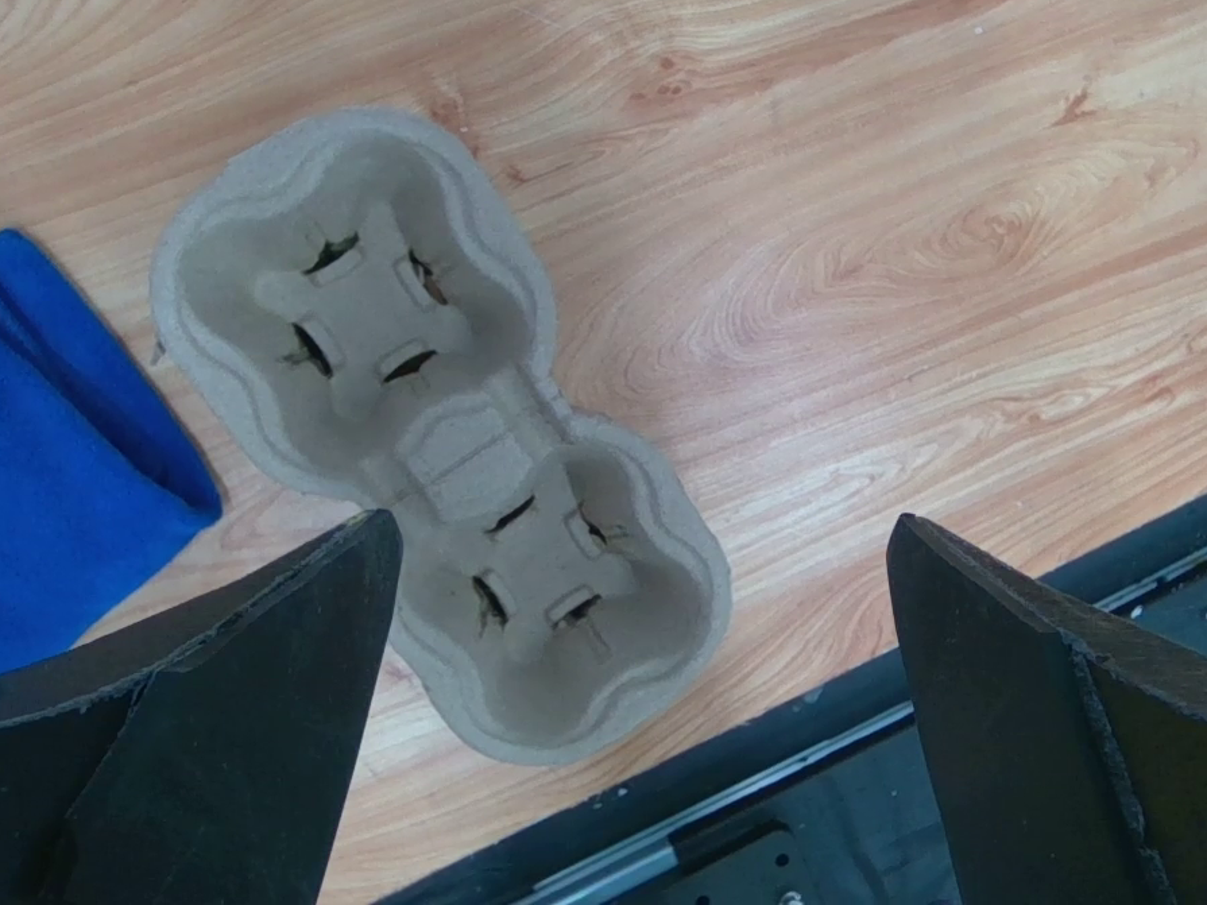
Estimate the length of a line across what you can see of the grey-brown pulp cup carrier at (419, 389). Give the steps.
Physical size ≈ 21.6 cm
Opposite edges: (239, 155), (665, 708)
Size in the image = √((665 - 239)² + (708 - 155)²) = 698 px
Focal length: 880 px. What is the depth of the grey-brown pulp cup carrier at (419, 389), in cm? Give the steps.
Distance = focal length · physical size / size in the image = 880 · 21.6 / 698 = 27.2 cm
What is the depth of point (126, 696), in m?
0.07
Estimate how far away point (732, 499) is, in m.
0.39
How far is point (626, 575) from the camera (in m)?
0.32
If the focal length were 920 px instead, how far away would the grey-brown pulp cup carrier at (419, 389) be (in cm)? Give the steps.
Distance = focal length · physical size / size in the image = 920 · 21.6 / 698 = 28.5 cm
